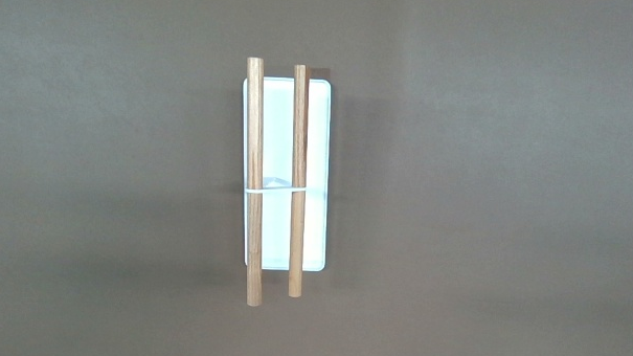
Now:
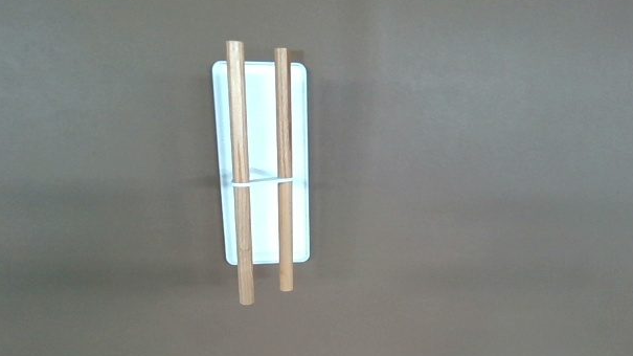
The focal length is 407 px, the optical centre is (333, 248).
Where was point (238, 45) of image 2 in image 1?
[257, 61]
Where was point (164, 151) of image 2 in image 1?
[195, 157]
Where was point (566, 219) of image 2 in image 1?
[596, 248]
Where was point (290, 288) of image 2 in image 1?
[298, 294]
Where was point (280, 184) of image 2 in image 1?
[294, 193]
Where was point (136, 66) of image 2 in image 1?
[175, 79]
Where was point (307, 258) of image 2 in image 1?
[322, 267]
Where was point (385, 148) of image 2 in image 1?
[405, 165]
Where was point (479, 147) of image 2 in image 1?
[503, 168]
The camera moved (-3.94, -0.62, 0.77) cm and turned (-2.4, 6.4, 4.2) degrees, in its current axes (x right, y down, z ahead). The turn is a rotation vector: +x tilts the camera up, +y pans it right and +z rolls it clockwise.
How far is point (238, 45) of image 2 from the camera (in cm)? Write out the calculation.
Same point in image 1: (257, 61)
Lens distortion: small
Corrected for the turn = (257, 61) rotated by (2.4, -6.4, -4.2) degrees = (192, 42)
Disparity in x = 192 − 238 = -46 px
Pixels from centre = 192 − 333 = -141 px
Depth = (focal length × move right − pixels from centre × move ahead) ÷ disparity = (407 × (-3.94) − (-141) × 0.77) ÷ (-46) = (-1603.58 − (-108.57)) ÷ (-46) = -1495.01 ÷ (-46) = 32.5 cm
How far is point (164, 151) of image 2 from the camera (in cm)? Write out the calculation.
Same point in image 1: (195, 157)
Lens distortion: small
Corrected for the turn = (195, 157) rotated by (2.4, -6.4, -4.2) degrees = (133, 147)
Disparity in x = 133 − 164 = -31 px
Pixels from centre = 133 − 333 = -200 px
Depth = (focal length × move right − pixels from centre × move ahead) ÷ disparity = (407 × (-3.94) − (-200) × 0.77) ÷ (-31) = (-1603.58 − (-154)) ÷ (-31) = -1449.58 ÷ (-31) = 46.8 cm
